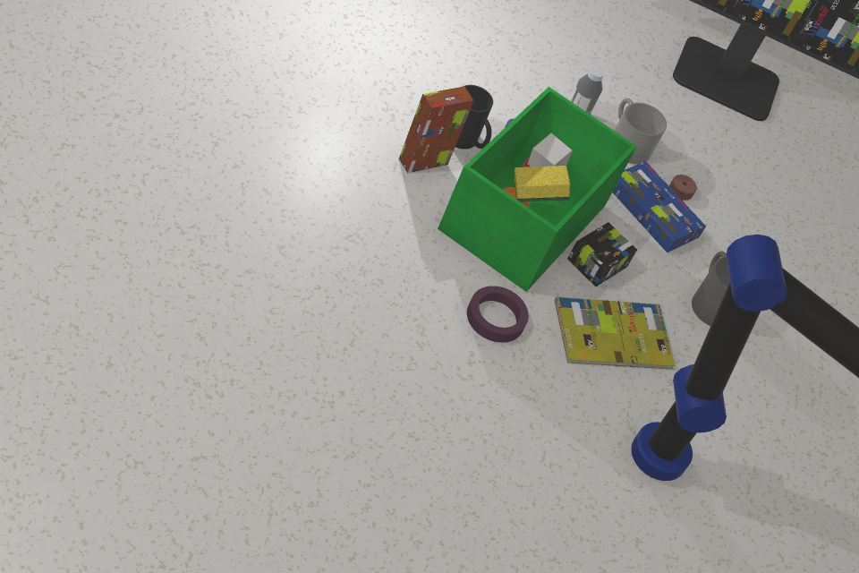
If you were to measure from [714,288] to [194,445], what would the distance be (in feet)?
3.26

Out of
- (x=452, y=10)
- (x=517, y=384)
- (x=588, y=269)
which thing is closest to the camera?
(x=517, y=384)

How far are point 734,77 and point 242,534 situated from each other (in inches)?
62.27

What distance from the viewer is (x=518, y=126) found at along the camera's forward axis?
2.80 m

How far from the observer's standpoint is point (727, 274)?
2.84m

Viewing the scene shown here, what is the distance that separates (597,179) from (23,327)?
1.11 meters

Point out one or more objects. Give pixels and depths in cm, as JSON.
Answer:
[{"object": "book", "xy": [614, 333], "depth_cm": 273.4}, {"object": "block", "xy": [549, 153], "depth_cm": 281.2}]

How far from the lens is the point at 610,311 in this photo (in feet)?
9.07

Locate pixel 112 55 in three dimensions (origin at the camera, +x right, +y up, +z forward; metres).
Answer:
(-0.589, 0.428, 2.843)

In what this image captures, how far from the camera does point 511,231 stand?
105.84 inches

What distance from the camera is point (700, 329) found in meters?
2.81

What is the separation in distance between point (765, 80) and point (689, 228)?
1.844 ft

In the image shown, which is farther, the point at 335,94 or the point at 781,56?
the point at 781,56

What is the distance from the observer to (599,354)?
2.69 meters

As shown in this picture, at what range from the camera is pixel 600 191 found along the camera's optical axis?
2775 mm

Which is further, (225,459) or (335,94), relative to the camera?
(335,94)

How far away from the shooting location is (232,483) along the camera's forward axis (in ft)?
7.71

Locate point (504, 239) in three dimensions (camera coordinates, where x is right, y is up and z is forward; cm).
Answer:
(13.2, 8.3, 271.0)
